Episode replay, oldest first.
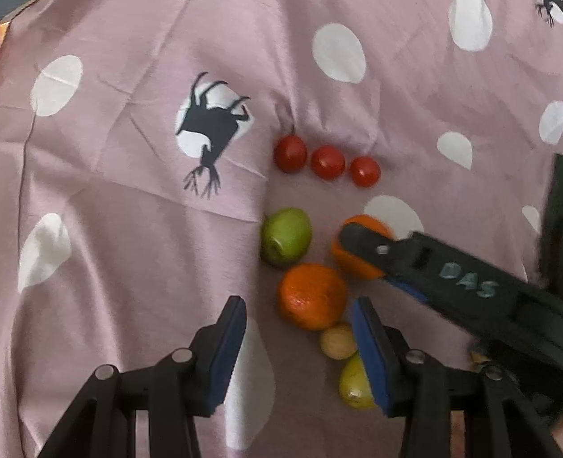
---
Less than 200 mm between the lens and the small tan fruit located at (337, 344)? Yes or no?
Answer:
Yes
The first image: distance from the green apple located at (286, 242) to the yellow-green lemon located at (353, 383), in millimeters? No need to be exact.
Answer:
Approx. 93 mm
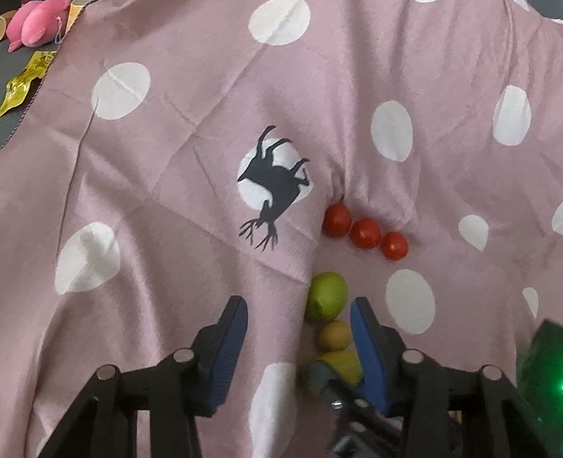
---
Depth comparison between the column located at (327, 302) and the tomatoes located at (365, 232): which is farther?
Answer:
The tomatoes
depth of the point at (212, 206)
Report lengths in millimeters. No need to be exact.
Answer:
Approx. 223 mm
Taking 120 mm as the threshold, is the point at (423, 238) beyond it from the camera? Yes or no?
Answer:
Yes
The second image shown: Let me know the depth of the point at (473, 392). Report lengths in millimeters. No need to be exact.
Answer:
Approx. 56 mm
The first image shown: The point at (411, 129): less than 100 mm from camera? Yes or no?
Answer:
No
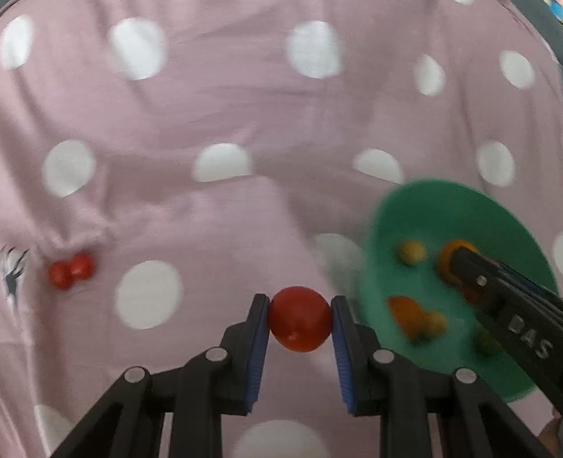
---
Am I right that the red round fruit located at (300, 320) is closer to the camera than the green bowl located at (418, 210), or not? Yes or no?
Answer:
Yes
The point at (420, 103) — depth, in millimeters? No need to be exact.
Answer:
Approx. 342 mm
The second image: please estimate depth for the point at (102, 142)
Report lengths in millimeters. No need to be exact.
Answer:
Approx. 214 mm
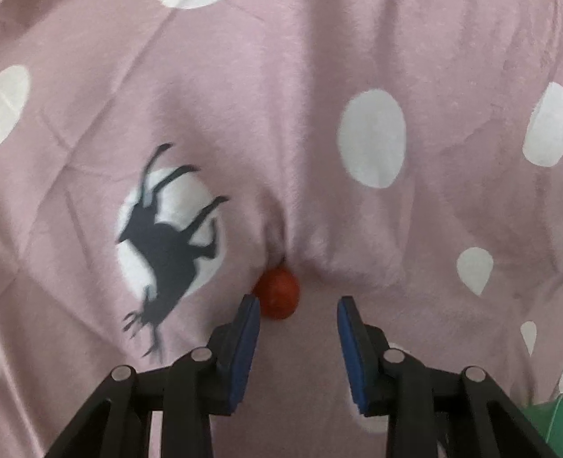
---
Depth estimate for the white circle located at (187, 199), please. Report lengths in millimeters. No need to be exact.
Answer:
Approx. 131 mm
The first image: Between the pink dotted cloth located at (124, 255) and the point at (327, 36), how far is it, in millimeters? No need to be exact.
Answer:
Approx. 256 mm
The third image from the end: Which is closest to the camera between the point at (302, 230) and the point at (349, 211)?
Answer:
The point at (302, 230)
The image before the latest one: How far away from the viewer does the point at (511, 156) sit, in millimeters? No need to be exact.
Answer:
Approx. 295 mm
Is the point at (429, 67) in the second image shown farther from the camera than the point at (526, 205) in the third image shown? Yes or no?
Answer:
No
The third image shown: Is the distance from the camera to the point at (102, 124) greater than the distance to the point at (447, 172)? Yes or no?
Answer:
No
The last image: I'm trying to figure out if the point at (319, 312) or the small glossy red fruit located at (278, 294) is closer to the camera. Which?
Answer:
The small glossy red fruit located at (278, 294)
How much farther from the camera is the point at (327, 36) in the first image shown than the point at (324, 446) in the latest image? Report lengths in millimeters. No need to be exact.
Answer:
81 mm
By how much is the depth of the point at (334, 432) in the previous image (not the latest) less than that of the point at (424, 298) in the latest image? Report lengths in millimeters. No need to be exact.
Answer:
31 mm
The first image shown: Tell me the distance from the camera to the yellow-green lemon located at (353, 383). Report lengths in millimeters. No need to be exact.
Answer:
Approx. 134 mm
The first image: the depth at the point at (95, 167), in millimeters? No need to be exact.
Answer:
Approx. 186 mm
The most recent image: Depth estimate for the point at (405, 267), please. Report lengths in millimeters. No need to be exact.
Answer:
Approx. 173 mm
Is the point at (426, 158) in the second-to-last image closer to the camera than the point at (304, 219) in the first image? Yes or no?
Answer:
No
